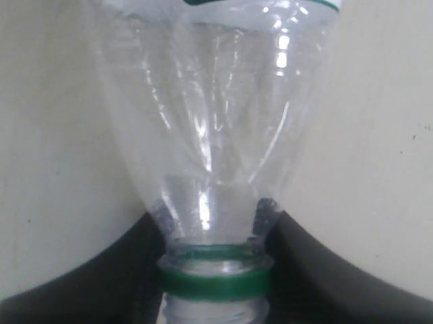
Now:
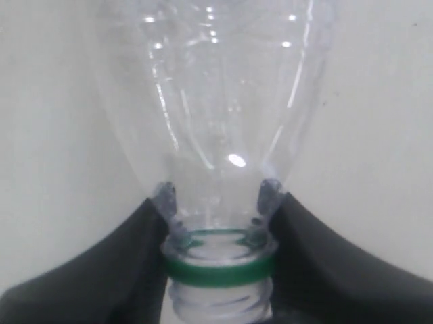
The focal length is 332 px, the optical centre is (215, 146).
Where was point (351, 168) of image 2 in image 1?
out of view
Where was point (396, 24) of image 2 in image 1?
out of view
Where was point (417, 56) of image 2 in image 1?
out of view
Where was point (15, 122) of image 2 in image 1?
[80, 86]
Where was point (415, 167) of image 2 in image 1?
out of view
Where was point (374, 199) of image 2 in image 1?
out of view
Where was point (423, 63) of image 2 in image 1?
out of view
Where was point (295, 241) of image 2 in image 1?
on the gripper
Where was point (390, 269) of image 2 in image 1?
on the gripper
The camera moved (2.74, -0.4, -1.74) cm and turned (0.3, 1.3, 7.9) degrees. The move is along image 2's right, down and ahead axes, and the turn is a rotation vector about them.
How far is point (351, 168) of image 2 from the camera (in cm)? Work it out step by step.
In image 1: out of view, so can't triangulate
Depth: about 16.1 cm
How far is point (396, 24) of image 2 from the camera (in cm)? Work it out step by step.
In image 1: out of view, so can't triangulate
Depth: about 15.6 cm
